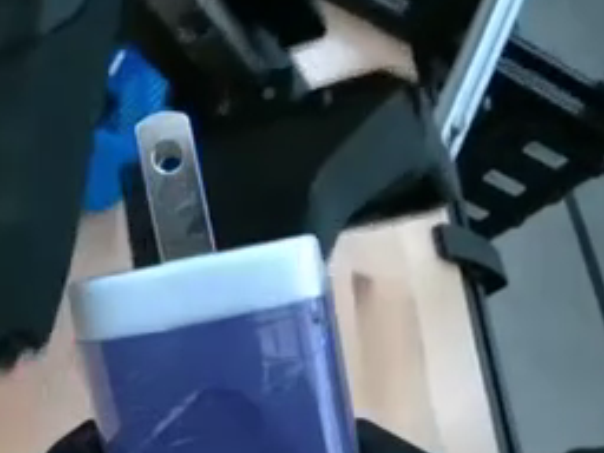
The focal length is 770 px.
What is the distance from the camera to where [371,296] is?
0.430 meters

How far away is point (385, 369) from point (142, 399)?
333 mm

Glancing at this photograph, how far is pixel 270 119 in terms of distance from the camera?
0.490 ft

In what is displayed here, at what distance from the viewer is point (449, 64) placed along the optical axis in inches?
24.67

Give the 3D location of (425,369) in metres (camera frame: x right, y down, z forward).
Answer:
(0.065, 0.078, 0.425)

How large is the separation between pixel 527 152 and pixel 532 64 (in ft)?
0.237

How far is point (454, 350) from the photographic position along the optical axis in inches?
17.76

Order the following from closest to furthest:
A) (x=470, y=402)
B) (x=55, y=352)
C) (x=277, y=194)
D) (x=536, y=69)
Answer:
(x=277, y=194) < (x=55, y=352) < (x=470, y=402) < (x=536, y=69)

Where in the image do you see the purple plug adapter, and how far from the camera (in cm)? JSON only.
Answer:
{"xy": [222, 411], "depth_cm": 8.3}

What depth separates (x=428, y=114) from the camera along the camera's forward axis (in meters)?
0.168

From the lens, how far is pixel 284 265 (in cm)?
8.6

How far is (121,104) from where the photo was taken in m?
0.345

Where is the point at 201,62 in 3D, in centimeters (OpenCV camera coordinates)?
(-2.0, -3.1, 15.1)

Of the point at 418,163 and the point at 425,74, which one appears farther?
the point at 425,74

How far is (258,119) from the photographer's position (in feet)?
0.495

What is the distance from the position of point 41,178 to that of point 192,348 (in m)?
0.024

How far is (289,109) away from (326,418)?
7.7 centimetres

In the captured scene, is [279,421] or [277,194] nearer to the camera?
[279,421]
